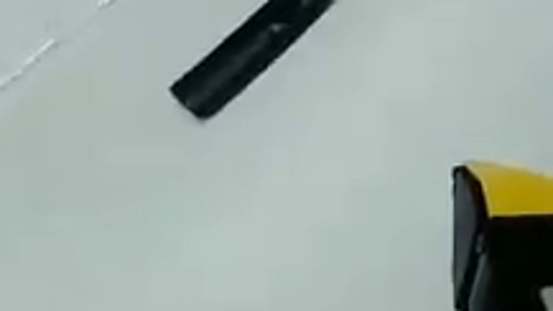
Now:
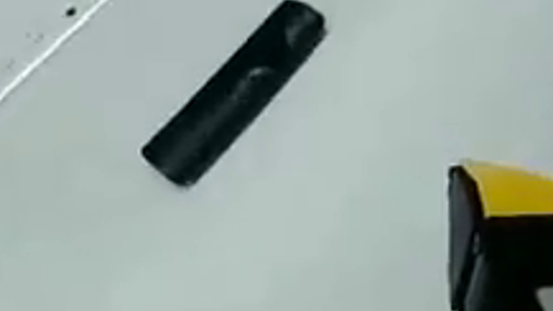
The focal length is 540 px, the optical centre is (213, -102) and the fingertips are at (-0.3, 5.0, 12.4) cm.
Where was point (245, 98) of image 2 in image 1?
[264, 46]
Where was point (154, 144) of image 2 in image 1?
[181, 82]
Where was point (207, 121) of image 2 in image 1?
[232, 62]
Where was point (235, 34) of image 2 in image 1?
out of view
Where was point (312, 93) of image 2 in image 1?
[321, 55]
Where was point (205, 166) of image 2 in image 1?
[226, 98]
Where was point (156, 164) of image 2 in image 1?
[182, 100]
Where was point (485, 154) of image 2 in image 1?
[488, 149]
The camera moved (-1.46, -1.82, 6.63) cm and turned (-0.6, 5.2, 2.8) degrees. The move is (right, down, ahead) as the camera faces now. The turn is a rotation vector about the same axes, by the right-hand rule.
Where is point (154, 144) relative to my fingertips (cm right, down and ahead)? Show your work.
Same point in image 1: (181, 82)
Lens distortion: too large to triangulate
Depth by eye ≈ 31.6 cm
Right of the camera ≈ -3.8 cm
Down from the camera ≈ 15.6 cm
From the fingertips = (right, down, depth) - fingertips = (-3.8, 15.6, 31.6) - (-0.3, 5.0, 12.4) = (-3.5, 10.6, 19.2) cm
Between the fingers? no
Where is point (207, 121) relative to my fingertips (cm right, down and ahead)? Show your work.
Same point in image 1: (232, 62)
Lens distortion: too large to triangulate
Depth by eye ≈ 32.0 cm
Right of the camera ≈ -0.4 cm
Down from the camera ≈ 14.1 cm
From the fingertips = (right, down, depth) - fingertips = (-0.4, 14.1, 32.0) - (-0.3, 5.0, 12.4) = (-0.1, 9.1, 19.6) cm
Between the fingers? no
